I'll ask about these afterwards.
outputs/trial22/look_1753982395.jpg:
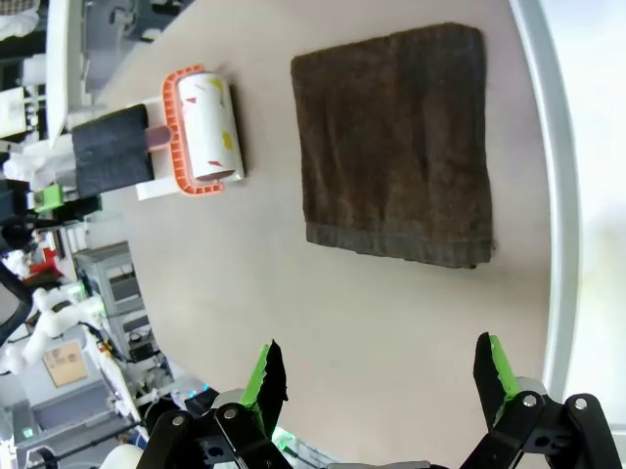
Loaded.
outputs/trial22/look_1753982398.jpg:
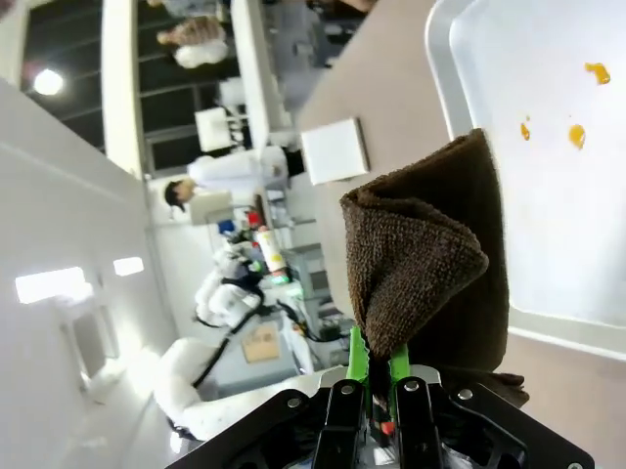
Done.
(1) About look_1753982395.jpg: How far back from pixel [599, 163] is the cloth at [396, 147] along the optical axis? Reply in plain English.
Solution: Something like 3 inches.
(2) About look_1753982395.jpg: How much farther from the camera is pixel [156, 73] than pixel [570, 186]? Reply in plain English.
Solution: It's 12 inches farther away.
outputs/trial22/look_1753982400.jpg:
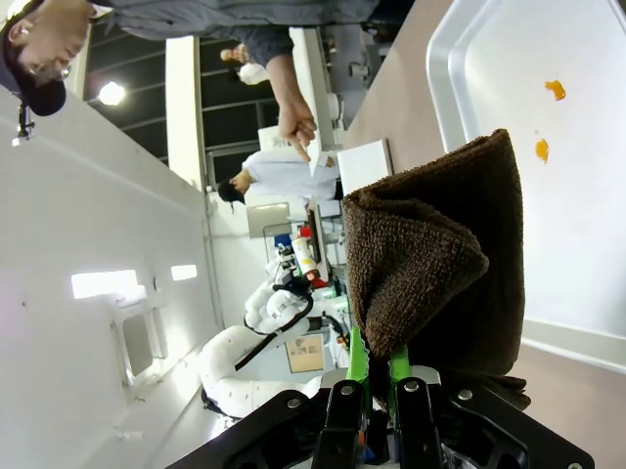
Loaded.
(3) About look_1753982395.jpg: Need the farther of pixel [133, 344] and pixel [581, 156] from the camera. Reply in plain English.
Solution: The farther one is pixel [133, 344].
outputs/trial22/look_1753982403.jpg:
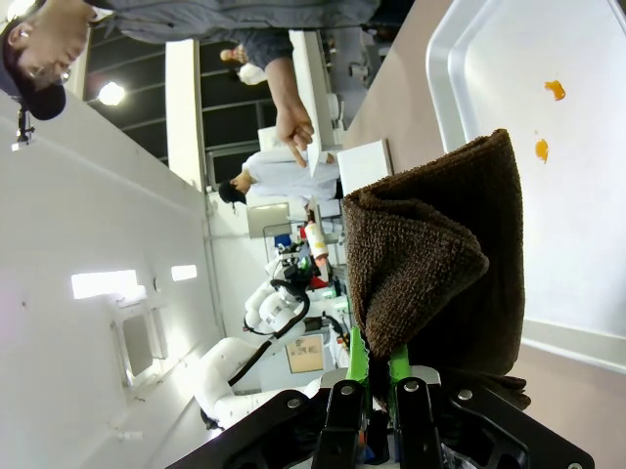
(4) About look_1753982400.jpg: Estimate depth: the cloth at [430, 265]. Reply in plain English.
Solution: 4 inches, roughly.
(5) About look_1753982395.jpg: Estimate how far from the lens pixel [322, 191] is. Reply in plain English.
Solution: Estimated at 11 inches.
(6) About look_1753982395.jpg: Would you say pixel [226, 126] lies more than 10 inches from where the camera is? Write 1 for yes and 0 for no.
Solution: 1
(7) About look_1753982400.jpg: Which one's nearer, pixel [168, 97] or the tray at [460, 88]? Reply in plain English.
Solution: The tray at [460, 88] is nearer.
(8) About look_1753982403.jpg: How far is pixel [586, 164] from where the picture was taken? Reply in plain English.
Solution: 8 inches, roughly.
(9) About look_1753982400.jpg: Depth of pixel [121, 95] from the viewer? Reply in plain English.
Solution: Its depth is about 174 inches.
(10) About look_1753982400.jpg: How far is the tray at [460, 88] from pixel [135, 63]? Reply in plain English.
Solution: Around 259 inches, point to point.
